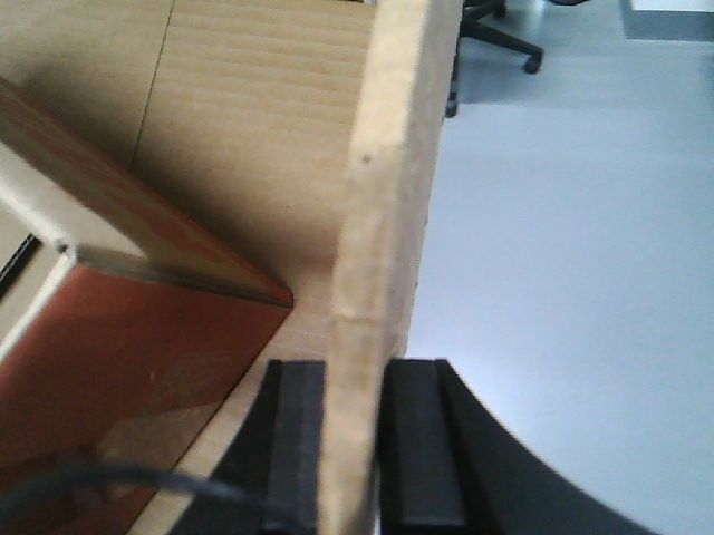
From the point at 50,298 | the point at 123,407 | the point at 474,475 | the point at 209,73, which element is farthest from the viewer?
the point at 209,73

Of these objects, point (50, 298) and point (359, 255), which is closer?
point (359, 255)

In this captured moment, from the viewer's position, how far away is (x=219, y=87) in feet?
0.999

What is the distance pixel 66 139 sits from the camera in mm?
258

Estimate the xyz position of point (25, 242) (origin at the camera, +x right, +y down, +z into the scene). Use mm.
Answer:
(-161, -3, 269)

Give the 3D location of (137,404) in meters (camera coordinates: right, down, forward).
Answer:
(-0.091, 0.064, 0.230)

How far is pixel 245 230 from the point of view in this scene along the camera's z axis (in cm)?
28.2

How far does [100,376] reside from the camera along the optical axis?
19.8 centimetres

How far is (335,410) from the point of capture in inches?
3.24

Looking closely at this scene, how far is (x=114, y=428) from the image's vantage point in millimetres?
229

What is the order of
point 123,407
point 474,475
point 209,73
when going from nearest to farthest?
point 474,475 → point 123,407 → point 209,73

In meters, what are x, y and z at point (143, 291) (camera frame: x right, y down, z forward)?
(-0.071, 0.014, 0.184)

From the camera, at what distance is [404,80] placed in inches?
3.44

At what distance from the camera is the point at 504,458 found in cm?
7.7

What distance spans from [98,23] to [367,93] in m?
0.309

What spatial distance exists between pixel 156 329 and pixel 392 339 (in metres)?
0.131

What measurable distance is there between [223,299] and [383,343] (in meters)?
0.161

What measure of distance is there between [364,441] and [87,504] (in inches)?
9.16

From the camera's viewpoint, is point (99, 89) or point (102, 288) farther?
point (99, 89)

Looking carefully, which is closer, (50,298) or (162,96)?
(50,298)

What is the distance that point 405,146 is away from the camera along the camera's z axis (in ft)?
0.280

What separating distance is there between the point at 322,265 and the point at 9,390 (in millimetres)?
146

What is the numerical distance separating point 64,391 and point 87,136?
0.169 m
